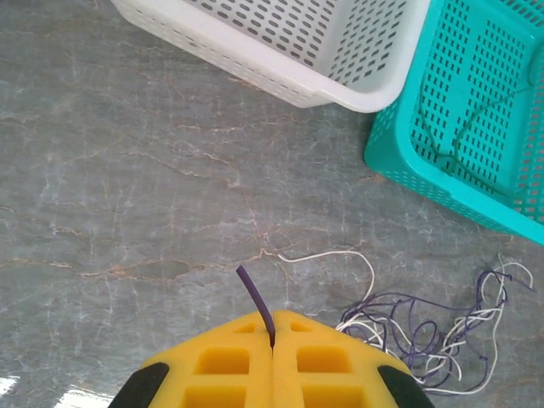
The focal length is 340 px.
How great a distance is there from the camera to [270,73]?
0.22 meters

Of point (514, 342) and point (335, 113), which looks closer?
point (335, 113)

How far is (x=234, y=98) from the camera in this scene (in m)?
0.32

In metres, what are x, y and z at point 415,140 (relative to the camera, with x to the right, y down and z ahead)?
(0.164, -0.072, 0.371)

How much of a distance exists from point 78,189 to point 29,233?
4.8 centimetres

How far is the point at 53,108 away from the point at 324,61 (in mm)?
253

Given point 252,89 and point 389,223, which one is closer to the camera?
point 252,89

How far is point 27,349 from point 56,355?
20 mm

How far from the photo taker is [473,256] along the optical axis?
15.03 inches

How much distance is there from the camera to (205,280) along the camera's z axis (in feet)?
0.95

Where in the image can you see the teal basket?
[399,162]

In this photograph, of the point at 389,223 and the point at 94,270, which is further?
the point at 389,223

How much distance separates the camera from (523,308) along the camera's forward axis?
1.299 feet

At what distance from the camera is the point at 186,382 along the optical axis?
60 millimetres

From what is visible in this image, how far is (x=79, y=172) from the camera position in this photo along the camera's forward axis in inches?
10.65

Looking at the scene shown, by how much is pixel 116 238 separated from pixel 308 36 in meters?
0.27

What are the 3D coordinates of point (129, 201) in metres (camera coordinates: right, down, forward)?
(-0.116, -0.003, 0.279)

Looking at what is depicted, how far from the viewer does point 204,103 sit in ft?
1.01
